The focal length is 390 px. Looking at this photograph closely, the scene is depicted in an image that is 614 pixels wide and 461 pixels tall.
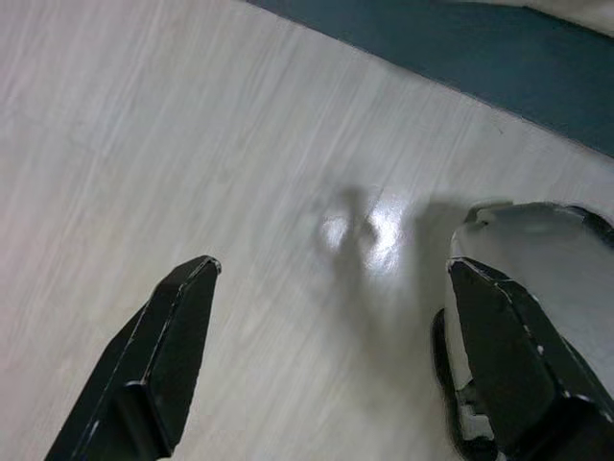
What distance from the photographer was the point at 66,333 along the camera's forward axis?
576 mm

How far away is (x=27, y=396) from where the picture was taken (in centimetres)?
57.9

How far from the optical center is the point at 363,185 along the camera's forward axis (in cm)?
50.5

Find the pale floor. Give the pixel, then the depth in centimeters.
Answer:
[192, 145], 55.4 centimeters

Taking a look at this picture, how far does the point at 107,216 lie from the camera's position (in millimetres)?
576

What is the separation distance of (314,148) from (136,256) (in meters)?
0.299

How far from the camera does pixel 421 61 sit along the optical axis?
485mm

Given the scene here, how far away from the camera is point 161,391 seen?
0.071m

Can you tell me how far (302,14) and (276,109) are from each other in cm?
13.2

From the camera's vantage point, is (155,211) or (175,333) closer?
(175,333)

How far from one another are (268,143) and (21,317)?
46.1 cm

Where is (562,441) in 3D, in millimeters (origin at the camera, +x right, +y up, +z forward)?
(44, -37, 68)

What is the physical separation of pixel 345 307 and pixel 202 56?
0.412 m

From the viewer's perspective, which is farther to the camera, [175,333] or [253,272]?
[253,272]

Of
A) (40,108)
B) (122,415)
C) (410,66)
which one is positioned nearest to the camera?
(122,415)

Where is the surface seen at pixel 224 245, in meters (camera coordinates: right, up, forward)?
(-0.119, -0.022, 0.541)

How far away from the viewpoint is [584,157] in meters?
0.460

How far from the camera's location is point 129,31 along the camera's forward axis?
0.594m
